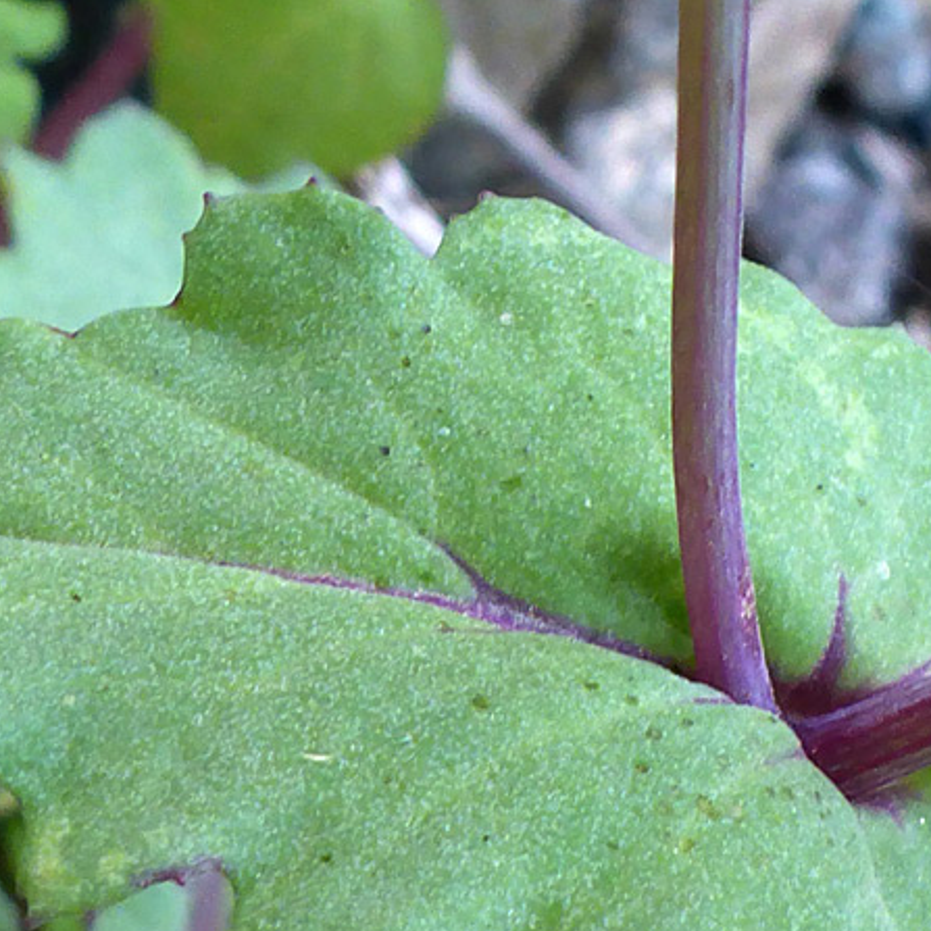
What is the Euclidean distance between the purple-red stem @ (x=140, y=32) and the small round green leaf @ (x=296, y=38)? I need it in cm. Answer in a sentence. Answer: distance from the purple-red stem @ (x=140, y=32) to the small round green leaf @ (x=296, y=38) is roughly 1.0 cm
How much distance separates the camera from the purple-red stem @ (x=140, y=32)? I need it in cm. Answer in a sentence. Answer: The image puts the purple-red stem @ (x=140, y=32) at a depth of 10.9 cm.
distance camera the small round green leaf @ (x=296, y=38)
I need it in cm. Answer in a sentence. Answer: In camera coordinates, the small round green leaf @ (x=296, y=38) has a depth of 10.2 cm.
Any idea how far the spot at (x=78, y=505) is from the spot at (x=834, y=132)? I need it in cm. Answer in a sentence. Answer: Going straight from the spot at (x=78, y=505) to the spot at (x=834, y=132) covers 8.3 cm.
